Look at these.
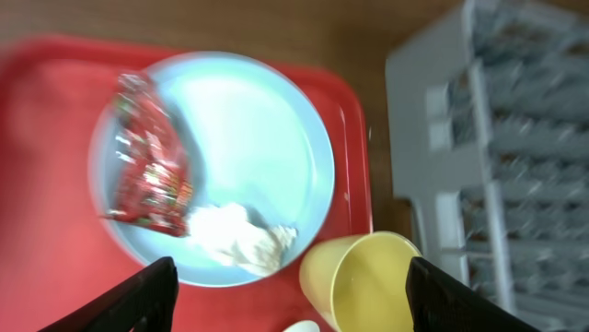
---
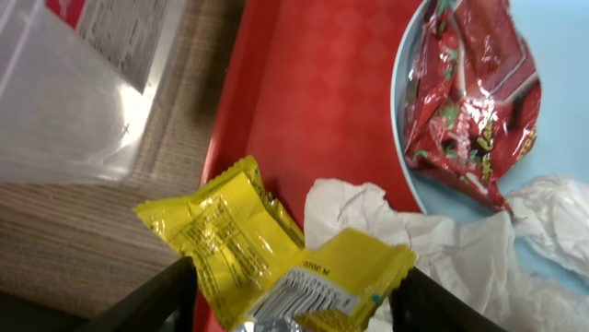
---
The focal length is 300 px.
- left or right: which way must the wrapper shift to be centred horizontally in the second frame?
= left
